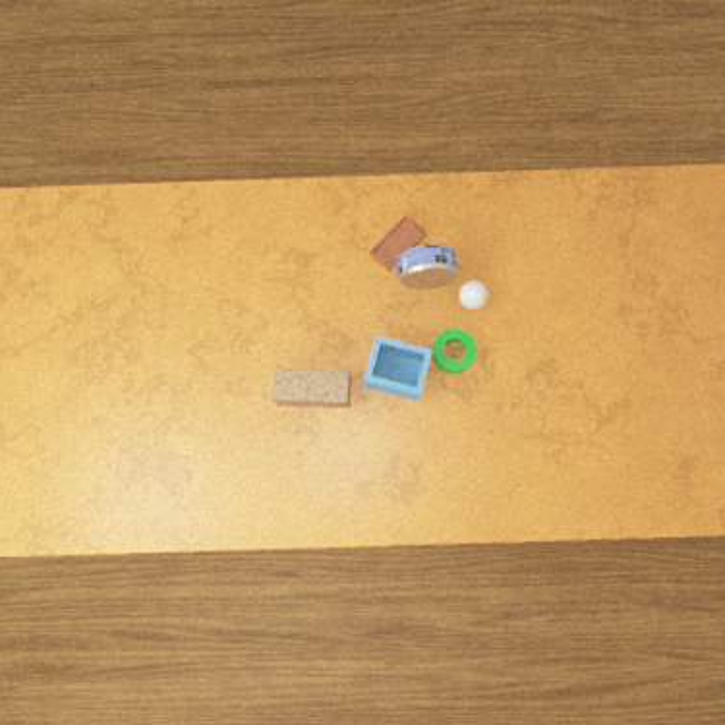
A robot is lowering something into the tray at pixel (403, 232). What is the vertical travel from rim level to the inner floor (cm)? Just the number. 0.8
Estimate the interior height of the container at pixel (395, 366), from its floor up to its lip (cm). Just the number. 4.2
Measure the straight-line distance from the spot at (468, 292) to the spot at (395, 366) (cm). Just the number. 14.3
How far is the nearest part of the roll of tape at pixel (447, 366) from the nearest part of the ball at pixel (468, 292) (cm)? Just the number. 3.3
